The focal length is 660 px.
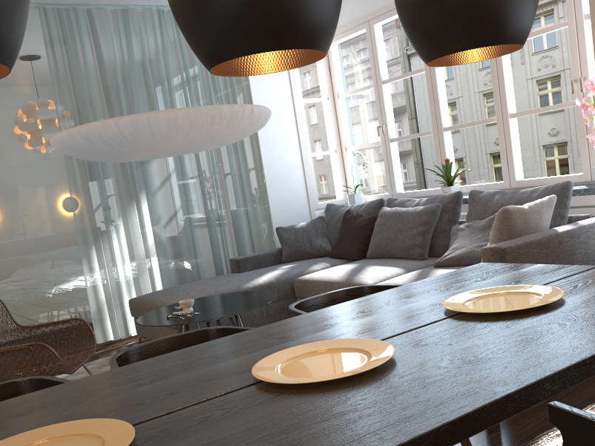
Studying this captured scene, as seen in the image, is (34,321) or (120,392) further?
(34,321)

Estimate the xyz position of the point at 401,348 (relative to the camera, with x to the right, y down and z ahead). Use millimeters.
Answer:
(264, 317, 1638)

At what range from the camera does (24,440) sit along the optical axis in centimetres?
136

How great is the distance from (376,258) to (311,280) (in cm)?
62

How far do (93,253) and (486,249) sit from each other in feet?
10.9

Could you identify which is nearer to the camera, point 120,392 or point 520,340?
point 520,340

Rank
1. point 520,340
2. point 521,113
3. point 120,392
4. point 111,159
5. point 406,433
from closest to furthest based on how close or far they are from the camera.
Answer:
point 406,433, point 520,340, point 120,392, point 111,159, point 521,113

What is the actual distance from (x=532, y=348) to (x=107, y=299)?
4503 mm

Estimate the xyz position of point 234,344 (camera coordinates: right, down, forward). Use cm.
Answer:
(-19, 37, 197)

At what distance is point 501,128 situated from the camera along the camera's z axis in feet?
16.5

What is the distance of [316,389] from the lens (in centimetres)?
142

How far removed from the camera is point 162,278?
5.70 meters

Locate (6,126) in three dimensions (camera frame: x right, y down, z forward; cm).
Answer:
(-220, -73, 508)

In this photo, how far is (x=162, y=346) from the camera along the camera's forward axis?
226 cm

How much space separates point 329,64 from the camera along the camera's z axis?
6.72 metres

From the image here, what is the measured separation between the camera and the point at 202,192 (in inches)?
233

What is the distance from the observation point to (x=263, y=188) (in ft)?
20.5

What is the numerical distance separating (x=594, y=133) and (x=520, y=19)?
2.87 m

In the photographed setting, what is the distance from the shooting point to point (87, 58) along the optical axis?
5.43 meters

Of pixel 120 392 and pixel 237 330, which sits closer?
pixel 120 392

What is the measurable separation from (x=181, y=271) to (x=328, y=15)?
15.0ft

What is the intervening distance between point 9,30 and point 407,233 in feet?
12.9

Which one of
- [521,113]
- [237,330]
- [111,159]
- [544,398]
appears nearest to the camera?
[544,398]
